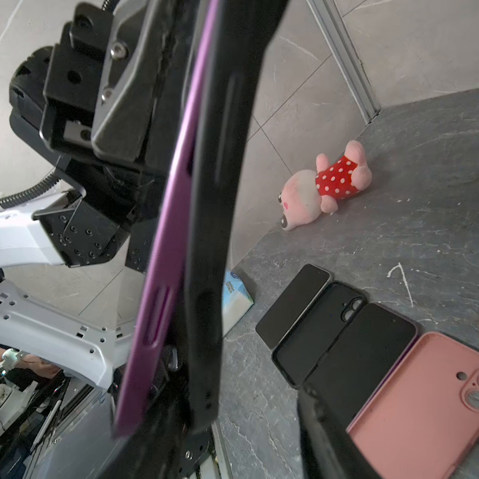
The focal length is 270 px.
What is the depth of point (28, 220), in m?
0.251
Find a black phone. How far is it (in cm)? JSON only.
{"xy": [312, 278], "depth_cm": 44.9}
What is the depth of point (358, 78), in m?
0.703
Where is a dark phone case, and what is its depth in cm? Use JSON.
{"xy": [296, 355], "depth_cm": 37.5}
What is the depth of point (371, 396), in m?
0.279
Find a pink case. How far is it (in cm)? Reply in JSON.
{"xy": [416, 430], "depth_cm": 24.0}
